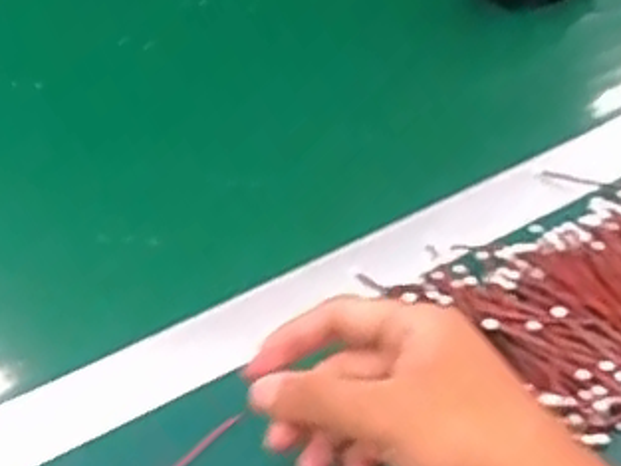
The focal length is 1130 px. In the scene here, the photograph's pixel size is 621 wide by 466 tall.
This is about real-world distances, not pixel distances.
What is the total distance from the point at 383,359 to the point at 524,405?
67mm

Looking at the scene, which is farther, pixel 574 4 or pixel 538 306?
pixel 574 4

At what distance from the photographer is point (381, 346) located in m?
0.45

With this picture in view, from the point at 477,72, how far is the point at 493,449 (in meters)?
0.54

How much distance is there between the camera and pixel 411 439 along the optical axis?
15.78 inches

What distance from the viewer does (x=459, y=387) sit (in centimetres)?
39.4

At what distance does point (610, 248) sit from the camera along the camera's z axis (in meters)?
0.58

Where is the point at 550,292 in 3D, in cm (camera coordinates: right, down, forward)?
(12.1, 3.0, 56.7)

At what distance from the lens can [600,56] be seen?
845 millimetres

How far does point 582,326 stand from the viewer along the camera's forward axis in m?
0.55

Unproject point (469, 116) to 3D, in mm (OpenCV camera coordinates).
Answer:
(130, -96, 929)

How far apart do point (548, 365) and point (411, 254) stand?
3.73 inches

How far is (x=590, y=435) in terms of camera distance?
515 millimetres

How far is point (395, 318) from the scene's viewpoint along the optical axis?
1.431 ft

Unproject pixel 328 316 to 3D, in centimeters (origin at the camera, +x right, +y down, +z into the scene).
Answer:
(0.7, 3.3, 44.9)

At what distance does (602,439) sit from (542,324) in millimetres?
67

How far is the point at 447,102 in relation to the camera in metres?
0.93

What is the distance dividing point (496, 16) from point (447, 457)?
0.51 m
